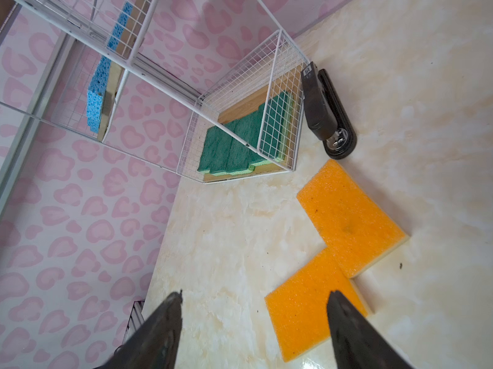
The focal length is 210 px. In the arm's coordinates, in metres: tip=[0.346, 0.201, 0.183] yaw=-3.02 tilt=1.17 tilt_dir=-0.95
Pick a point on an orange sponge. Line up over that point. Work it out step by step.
Orange sponge: pixel (358, 231)
Where the gripper would land: (388, 300)
Offset right in the picture ≈ -0.005 m
Offset up in the picture ≈ 0.060 m
Picture right, in the arm's axes = (cos(yaw), sin(yaw)) = (cos(-3.02), sin(-3.02)) = (-0.993, -0.121)
Picture up, in the arm's axes = (-sin(yaw), cos(yaw)) = (0.121, -0.993)
Move = offset right * picture right + offset up * picture up = -0.005 * (-0.993, -0.121) + 0.060 * (0.121, -0.993) = (0.012, -0.059) m
New position = tip + move = (0.346, 0.201) + (0.012, -0.059) = (0.358, 0.142) m
Length of the move = sqrt(0.012^2 + (-0.059)^2) = 0.060 m
Lined up before moving (within 0.02 m)? 0.060 >= 0.02, so no
